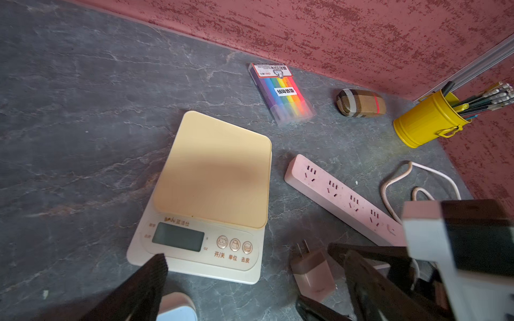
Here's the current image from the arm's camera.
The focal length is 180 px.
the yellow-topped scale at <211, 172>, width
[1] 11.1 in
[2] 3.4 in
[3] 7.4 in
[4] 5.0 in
4
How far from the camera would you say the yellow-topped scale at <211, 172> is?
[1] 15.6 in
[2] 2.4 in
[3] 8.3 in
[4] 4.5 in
3
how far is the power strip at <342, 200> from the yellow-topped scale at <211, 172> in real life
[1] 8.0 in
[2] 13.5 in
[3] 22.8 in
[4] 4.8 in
1
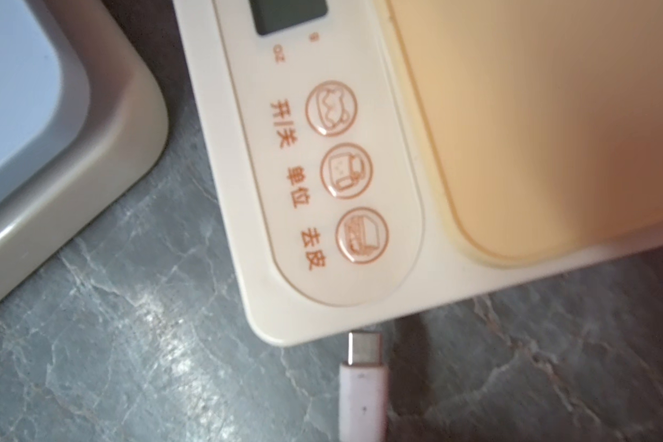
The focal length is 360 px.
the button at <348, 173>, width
0.5 in.
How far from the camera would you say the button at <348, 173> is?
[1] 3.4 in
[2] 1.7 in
1
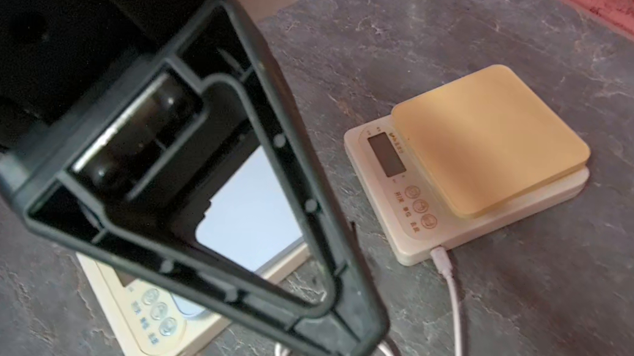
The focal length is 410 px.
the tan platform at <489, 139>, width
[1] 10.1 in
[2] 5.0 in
2
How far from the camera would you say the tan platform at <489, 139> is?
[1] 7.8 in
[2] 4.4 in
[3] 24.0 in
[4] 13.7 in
4
